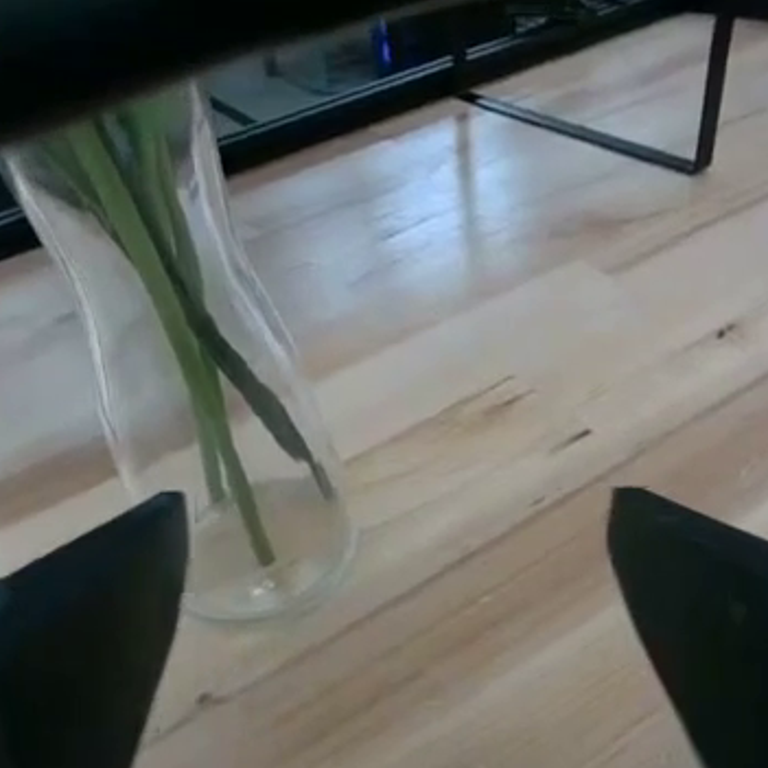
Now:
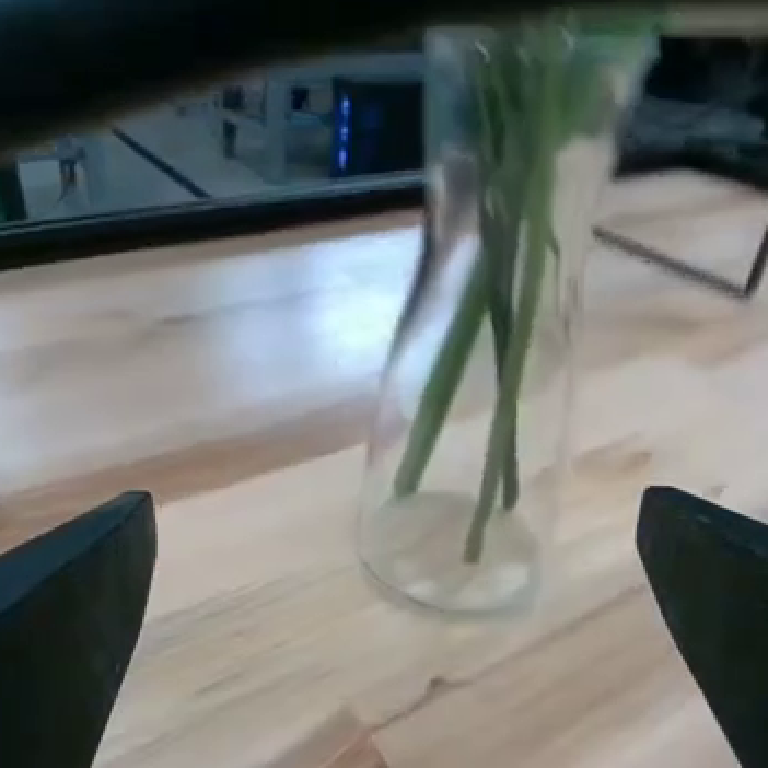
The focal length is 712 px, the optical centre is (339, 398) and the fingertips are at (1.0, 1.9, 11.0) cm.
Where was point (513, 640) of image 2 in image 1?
[300, 639]
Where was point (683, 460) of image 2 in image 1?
[554, 403]
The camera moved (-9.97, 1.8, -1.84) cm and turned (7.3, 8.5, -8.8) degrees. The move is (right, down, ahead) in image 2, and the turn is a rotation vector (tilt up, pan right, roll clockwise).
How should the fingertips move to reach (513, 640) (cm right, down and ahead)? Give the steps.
In image 1: (300, 639)
Lens distortion: small
Corrected for the turn = (300, 639) rotated by (-7.3, -8.5, 8.8) degrees = (141, 734)
Parallax in x = 141 − 513 = -372 px
Pixels from centre = 141 − 339 = -198 px
Depth = (focal length × move right − pixels from centre × move ahead) / parallax = (712 × (-9.97) − (-198) × (-1.84)) / (-372) = (-7098.64 − 364.32) / (-372) = -7462.96 / (-372) = 20.1 cm
Right of the camera = (x − centre x) × depth / focal length = (513 − 339) × 20.1 / 712 = 4.9 cm
Down from the camera = (y − centre y) × depth / focal length = (640 − 398) × 20.1 / 712 = 6.8 cm
From the fingertips = (right, down, depth) − fingertips = (4.9, 6.8, 20.1) − (1.0, 1.9, 11.0) = (3.9, 4.9, 9.1) cm
Is that point where the fingertips would close? no
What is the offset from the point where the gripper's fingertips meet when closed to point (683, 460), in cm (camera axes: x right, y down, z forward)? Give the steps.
In image 1: (554, 403)
Lens distortion: small
Corrected for the turn = (554, 403) rotated by (-7.3, -8.5, 8.8) degrees = (435, 517)
Parallax in x = 435 − 683 = -248 px
Pixels from centre = 435 − 339 = 96 px
Depth = (focal length × move right − pixels from centre × move ahead) / parallax = (712 × (-9.97) − 96 × (-1.84)) / (-248) = (-7098.64 − (-176.64)) / (-248) = -6922 / (-248) = 27.9 cm
Right of the camera = (x − centre x) × depth / focal length = (683 − 339) × 27.9 / 712 = 13.5 cm
Down from the camera = (y − centre y) × depth / focal length = (460 − 398) × 27.9 / 712 = 2.4 cm
From the fingertips = (right, down, depth) − fingertips = (13.5, 2.4, 27.9) − (1.0, 1.9, 11.0) = (12.5, 0.5, 16.9) cm
Is that point where the fingertips would close? no
